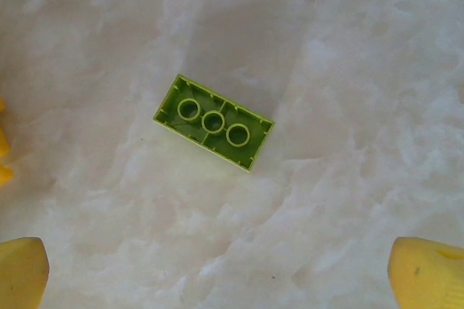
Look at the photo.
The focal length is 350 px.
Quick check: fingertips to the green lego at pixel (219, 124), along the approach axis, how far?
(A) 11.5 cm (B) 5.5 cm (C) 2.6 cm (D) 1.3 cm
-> A
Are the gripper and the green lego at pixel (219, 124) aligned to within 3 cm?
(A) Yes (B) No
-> A
